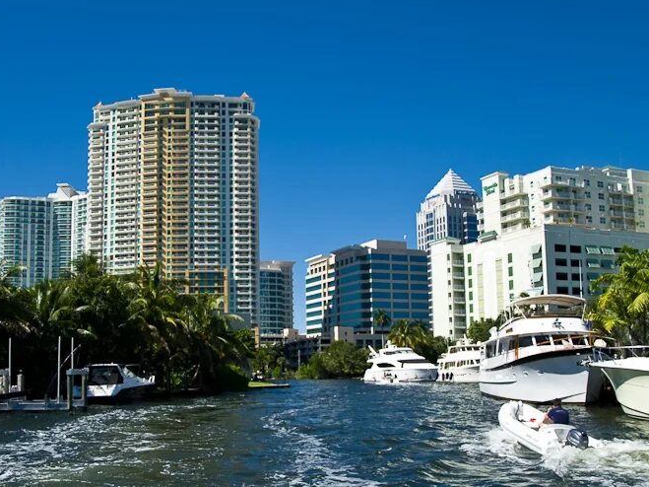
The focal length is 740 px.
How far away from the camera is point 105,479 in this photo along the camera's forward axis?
1752 cm

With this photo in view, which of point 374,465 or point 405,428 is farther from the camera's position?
point 405,428

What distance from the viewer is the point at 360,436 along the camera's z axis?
91.9 feet

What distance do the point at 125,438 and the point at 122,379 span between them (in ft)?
83.9

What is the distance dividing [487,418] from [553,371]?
835 cm

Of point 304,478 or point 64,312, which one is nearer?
point 304,478

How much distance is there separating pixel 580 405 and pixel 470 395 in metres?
17.8

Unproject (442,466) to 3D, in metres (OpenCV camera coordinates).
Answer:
(3.12, 5.92, 19.51)

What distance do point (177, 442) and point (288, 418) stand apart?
1234 centimetres

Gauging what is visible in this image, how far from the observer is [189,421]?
35.4 metres

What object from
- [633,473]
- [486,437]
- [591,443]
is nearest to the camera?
[633,473]

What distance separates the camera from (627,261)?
58205 millimetres

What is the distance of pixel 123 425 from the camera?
33.1 meters

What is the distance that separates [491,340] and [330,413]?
15253 mm

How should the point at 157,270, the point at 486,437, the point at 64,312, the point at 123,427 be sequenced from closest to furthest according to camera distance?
the point at 486,437 < the point at 123,427 < the point at 64,312 < the point at 157,270

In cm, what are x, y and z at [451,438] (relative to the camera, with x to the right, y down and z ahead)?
(452, 697, 2639)

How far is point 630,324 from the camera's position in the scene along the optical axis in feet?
193

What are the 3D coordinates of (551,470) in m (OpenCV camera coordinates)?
(5.55, 5.57, 18.14)

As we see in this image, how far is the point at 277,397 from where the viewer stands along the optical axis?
6258cm

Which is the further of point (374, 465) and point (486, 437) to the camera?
point (486, 437)

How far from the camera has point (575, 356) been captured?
40291mm

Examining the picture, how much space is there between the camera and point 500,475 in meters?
17.9

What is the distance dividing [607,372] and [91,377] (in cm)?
3526
